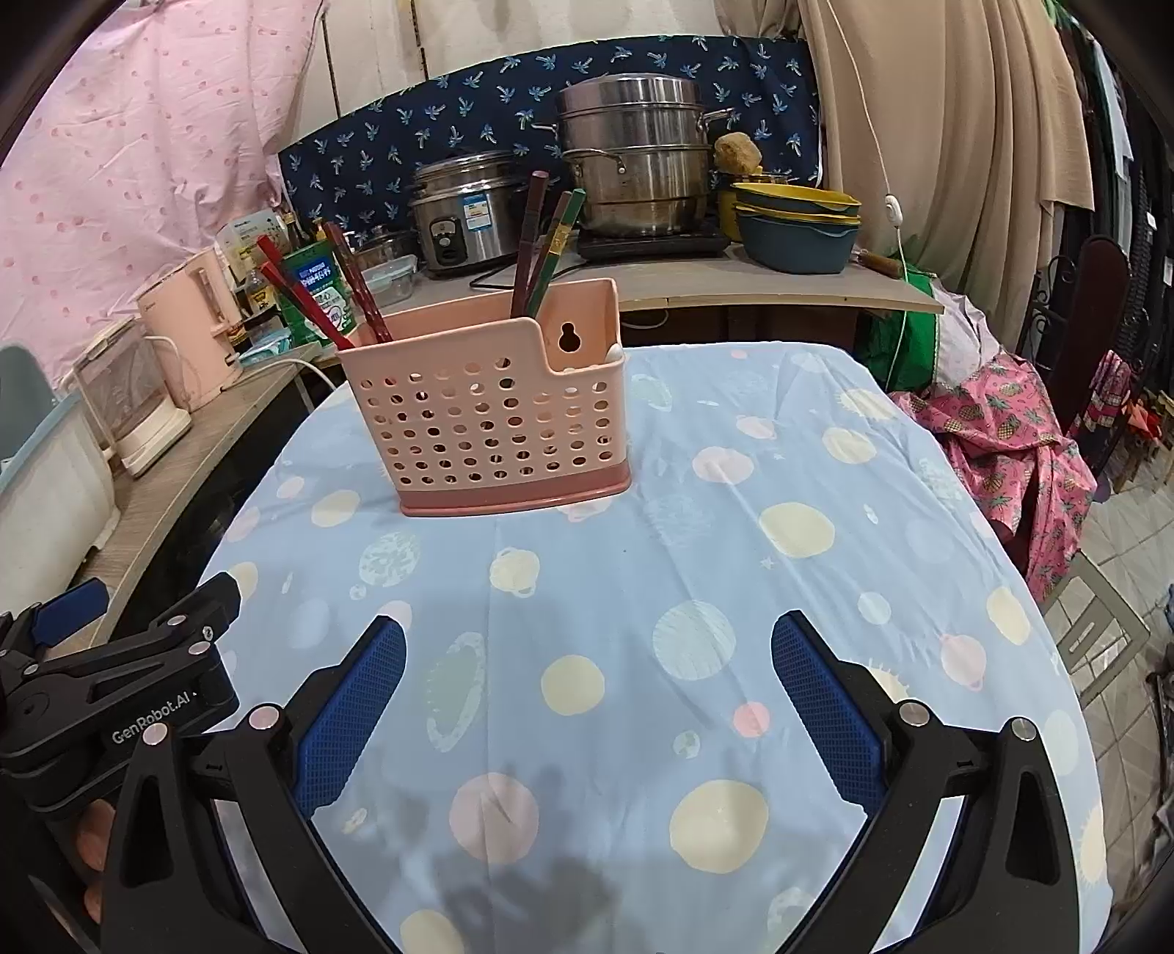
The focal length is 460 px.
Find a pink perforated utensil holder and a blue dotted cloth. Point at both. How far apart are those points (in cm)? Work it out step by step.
Pink perforated utensil holder: at (489, 415), depth ≈ 28.4 cm
Blue dotted cloth: at (661, 588), depth ≈ 26.9 cm
Difference in the image plane ≈ 15.2 cm
Depth difference = 28.4 − 26.9 = 1.5 cm
Straight-line distance = √(difference in the image plane² + depth difference²) = √(15.2² + 1.5²) = 15.3 cm
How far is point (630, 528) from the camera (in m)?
0.31
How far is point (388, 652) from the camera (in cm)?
9.3
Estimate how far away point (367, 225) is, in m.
1.01
